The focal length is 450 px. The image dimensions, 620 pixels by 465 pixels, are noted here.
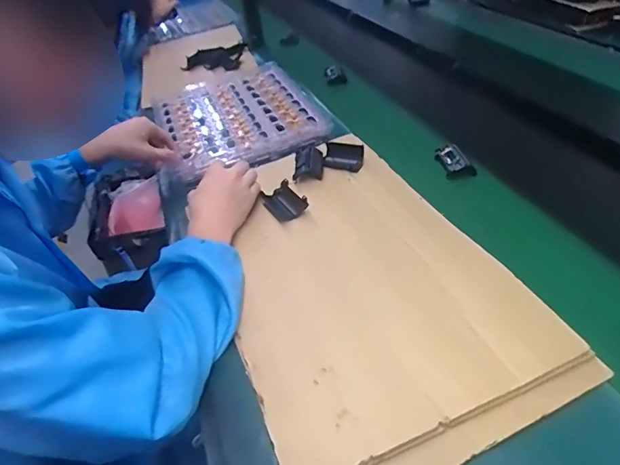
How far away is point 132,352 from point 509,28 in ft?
4.381

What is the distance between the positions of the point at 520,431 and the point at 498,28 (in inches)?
49.16

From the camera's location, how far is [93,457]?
0.443 metres

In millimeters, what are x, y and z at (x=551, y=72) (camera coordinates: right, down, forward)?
(649, -431, 1213)

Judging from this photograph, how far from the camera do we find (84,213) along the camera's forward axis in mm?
1009

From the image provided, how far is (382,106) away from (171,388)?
29.45 inches

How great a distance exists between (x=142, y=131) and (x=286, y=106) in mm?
297

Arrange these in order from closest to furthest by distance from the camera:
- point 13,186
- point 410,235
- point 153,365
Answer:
point 153,365
point 13,186
point 410,235

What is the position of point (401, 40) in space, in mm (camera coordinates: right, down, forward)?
(286, -603, 1419)

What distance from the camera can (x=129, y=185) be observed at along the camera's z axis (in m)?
1.251

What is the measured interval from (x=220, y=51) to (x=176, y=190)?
66.7cm

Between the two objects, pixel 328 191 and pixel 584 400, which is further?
pixel 328 191

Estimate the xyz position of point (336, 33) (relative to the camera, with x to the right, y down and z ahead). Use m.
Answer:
(0.084, -0.627, 1.424)

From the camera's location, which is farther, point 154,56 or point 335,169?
point 154,56

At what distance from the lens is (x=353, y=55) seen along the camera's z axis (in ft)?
4.762

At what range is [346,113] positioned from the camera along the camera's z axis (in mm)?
939

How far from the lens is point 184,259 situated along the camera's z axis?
1.726ft

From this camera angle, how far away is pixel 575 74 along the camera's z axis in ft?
3.806

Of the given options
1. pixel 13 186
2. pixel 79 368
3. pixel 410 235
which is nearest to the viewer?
pixel 79 368

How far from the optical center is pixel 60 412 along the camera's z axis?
1.212 ft

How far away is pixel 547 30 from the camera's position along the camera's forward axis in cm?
122.0

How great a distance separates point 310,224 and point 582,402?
380 mm

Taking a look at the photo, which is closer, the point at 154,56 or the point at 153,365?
the point at 153,365
